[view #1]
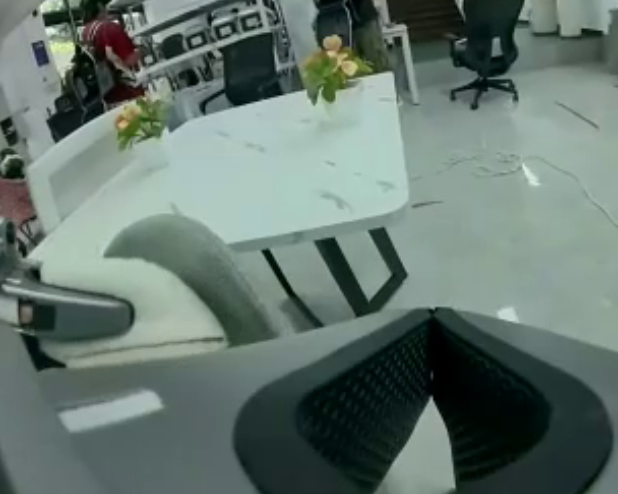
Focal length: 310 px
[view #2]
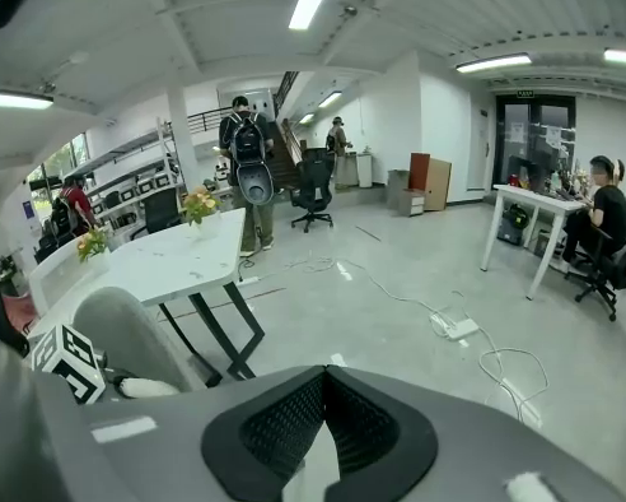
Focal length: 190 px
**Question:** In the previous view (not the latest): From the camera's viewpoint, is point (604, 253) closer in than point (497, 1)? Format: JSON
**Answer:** {"result": true}

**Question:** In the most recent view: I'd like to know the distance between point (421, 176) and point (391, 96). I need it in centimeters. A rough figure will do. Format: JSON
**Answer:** {"result_cm": 172}

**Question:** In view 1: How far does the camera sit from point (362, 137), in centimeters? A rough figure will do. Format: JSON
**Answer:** {"result_cm": 45}

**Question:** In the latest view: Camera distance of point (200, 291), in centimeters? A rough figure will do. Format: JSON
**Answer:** {"result_cm": 31}

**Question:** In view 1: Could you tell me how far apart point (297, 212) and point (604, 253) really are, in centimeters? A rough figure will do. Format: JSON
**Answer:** {"result_cm": 116}

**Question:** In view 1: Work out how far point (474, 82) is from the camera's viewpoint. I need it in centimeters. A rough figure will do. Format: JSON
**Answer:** {"result_cm": 223}

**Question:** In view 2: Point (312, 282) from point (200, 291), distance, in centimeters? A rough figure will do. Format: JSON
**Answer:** {"result_cm": 132}

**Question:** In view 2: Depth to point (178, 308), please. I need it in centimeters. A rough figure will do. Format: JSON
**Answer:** {"result_cm": 146}

